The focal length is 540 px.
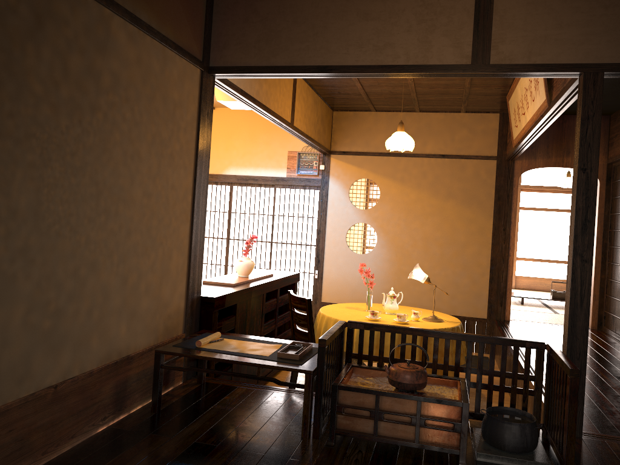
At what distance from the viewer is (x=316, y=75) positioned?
3.39 metres

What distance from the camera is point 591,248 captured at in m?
2.93

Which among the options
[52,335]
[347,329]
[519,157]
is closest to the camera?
[52,335]

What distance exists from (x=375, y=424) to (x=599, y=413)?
1.71 m

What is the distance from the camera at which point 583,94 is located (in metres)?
2.96

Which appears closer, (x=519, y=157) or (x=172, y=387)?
(x=172, y=387)

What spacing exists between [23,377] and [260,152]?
18.5 feet

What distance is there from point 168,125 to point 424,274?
22.7 ft

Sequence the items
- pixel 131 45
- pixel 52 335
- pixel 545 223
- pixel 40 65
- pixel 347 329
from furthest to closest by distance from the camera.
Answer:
pixel 545 223, pixel 347 329, pixel 131 45, pixel 52 335, pixel 40 65

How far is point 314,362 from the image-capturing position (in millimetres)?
2841

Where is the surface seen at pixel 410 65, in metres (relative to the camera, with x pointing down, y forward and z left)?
(-0.91, 3.20, -0.60)

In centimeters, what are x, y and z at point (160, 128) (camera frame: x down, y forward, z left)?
(-50, 300, 84)

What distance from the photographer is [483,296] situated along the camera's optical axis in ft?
22.2

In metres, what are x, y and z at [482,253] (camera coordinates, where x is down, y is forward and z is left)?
(0.46, 6.78, -2.18)

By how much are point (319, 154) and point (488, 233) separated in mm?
2433

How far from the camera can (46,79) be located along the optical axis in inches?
84.1

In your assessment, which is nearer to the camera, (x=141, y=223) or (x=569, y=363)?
(x=569, y=363)

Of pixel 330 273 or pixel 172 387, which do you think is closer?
pixel 172 387

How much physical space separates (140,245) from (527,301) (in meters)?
7.46

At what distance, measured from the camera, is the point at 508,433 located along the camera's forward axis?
255 cm

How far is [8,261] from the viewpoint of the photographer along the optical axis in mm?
2007

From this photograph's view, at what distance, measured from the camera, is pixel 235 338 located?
3.26m

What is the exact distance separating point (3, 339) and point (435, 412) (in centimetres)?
186
